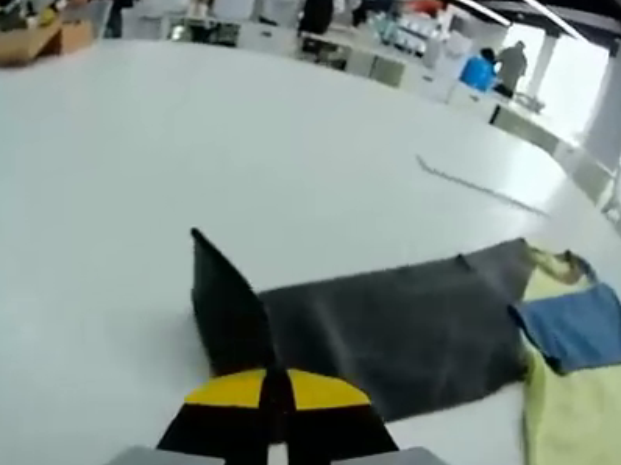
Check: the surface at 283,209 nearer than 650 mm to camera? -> yep
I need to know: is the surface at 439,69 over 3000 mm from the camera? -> nope
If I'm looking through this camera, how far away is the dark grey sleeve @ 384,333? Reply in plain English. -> The distance between the lens and the dark grey sleeve @ 384,333 is 220 mm.
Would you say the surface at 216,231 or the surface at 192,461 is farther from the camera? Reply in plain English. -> Of the surface at 216,231 and the surface at 192,461, the more distant from the viewpoint is the surface at 216,231.
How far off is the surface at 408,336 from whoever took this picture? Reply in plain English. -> From the look of it, the surface at 408,336 is 221 mm from the camera.
